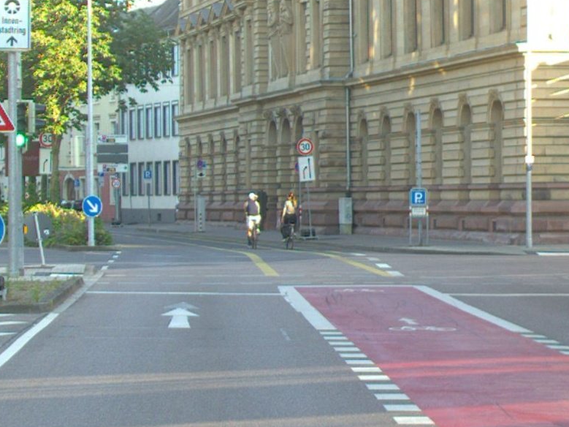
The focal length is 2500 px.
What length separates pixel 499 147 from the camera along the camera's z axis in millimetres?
77454

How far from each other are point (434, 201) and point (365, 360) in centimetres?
5242

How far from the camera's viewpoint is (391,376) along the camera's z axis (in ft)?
66.2

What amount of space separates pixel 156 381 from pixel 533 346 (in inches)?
237

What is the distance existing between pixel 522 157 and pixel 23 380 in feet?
189

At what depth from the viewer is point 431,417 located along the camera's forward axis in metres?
16.8

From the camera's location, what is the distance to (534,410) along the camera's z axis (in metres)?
17.4

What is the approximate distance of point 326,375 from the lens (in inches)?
802

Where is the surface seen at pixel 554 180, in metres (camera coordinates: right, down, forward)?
(7.72, -0.94, 71.47)

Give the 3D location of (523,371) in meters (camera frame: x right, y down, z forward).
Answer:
(1.99, 1.31, 20.78)

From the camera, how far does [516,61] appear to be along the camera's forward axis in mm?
75608

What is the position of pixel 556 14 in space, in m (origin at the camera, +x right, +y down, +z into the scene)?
(7.86, -5.71, 72.34)

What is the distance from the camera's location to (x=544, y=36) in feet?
236

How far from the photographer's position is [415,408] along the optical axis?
17.3 m

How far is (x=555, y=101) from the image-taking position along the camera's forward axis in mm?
72074
